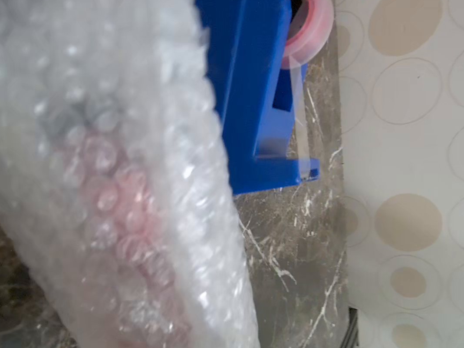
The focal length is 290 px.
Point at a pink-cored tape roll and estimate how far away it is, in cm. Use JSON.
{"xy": [304, 43], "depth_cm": 16.2}
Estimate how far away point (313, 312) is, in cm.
39.9
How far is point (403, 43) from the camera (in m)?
0.514
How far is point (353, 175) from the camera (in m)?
0.595
